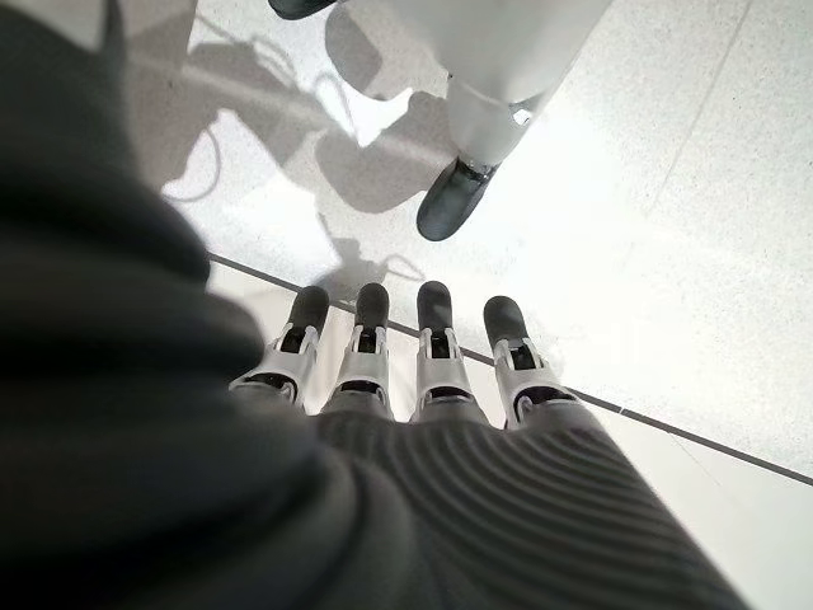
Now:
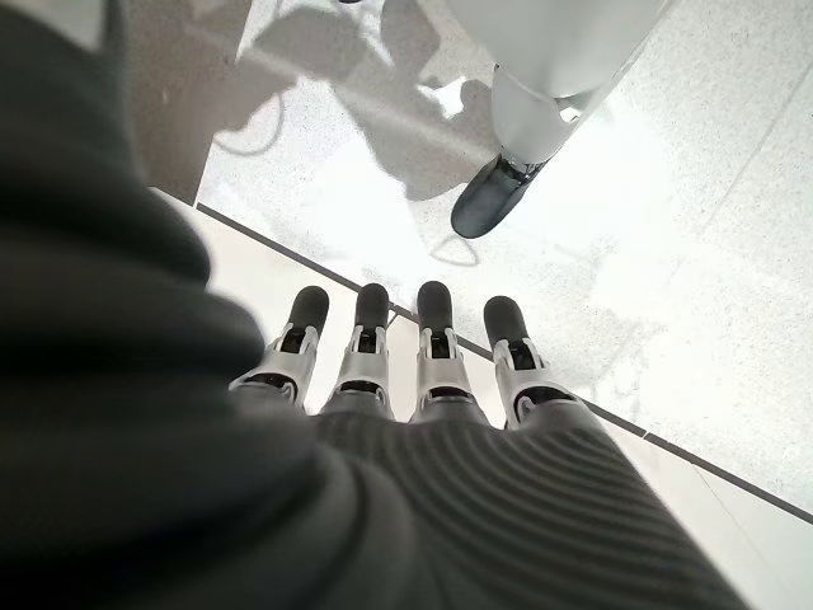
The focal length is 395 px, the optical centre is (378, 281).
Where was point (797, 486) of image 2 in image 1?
[763, 441]
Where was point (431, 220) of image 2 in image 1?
[397, 227]
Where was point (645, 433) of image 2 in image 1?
[621, 410]
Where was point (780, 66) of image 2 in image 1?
[701, 56]
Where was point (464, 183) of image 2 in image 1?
[425, 188]
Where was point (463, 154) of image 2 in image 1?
[421, 160]
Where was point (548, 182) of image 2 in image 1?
[504, 180]
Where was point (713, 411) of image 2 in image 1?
[678, 380]
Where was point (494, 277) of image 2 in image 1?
[463, 277]
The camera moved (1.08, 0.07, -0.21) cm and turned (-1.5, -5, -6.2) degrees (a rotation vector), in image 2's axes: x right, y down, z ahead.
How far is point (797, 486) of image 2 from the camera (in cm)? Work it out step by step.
Same point in image 1: (763, 441)
Lens distortion: too large to triangulate
Estimated depth ~ 52.5 cm
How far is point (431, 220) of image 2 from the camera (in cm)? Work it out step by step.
Same point in image 1: (397, 227)
Lens distortion: small
With the camera's turn undone = (397, 227) rotated by (1.5, 5, 6.2) degrees = (438, 220)
Parallax in x = 438 - 431 = 7 px, too small to triangulate
Estimated depth ~ 56.3 cm
